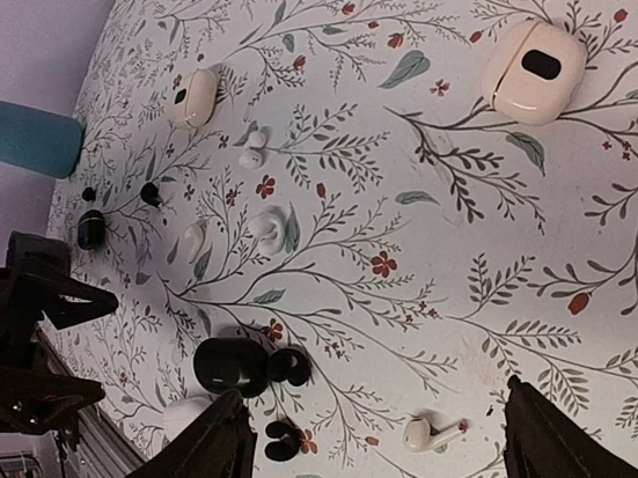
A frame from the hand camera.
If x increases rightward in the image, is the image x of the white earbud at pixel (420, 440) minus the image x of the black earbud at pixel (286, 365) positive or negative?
Positive

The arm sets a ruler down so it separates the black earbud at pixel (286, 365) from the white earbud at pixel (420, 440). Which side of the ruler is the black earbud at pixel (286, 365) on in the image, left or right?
Left

